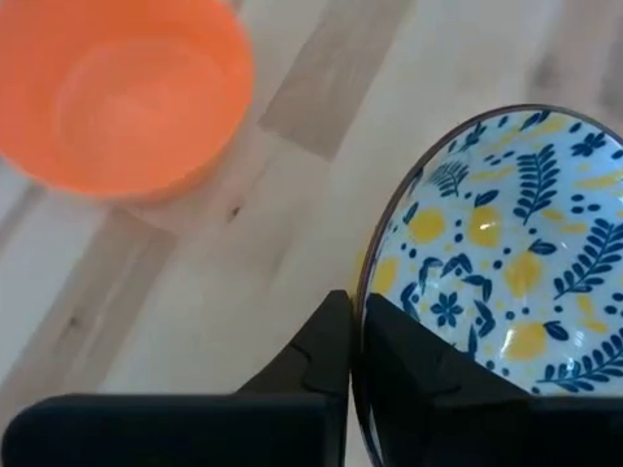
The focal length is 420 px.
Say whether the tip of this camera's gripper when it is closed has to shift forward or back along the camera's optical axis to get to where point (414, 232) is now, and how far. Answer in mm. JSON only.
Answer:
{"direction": "forward", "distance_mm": 28}

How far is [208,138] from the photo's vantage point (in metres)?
0.227

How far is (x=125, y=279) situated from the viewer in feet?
0.685

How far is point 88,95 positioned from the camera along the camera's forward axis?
0.739 feet

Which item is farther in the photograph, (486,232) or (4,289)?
(4,289)

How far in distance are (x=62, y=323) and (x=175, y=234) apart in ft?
0.221

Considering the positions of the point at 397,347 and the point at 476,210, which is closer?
the point at 397,347

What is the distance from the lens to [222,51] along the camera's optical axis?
0.708 feet

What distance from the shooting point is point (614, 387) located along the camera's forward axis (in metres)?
0.135

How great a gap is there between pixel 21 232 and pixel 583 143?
0.244 metres

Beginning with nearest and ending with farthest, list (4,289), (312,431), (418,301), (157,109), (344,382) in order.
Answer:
(312,431)
(344,382)
(418,301)
(4,289)
(157,109)

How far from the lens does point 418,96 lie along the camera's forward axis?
250mm

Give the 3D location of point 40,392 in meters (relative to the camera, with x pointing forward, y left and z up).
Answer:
(0.193, 0.125, -0.074)

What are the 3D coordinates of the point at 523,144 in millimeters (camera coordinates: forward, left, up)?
(131, -67, 28)

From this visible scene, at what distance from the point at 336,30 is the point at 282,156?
0.293 feet

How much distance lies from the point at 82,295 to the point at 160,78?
122mm

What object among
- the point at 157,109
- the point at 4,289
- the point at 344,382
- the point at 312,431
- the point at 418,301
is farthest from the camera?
the point at 157,109

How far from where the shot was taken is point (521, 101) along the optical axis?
259 mm

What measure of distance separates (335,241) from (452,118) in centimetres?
10.5

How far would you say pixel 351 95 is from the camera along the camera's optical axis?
0.806 ft

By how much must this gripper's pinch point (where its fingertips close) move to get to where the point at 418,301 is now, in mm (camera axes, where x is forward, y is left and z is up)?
(32, -24, -3)

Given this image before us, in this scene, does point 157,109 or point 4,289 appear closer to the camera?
point 4,289

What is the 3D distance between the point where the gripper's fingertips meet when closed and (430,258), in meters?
0.045

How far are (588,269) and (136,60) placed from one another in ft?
0.784

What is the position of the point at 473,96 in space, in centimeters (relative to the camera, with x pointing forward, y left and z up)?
(25.5, -9.9, 8.3)

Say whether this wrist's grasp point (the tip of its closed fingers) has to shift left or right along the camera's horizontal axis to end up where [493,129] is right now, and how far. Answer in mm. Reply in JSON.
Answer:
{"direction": "right", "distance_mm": 42}

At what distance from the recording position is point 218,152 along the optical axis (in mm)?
188
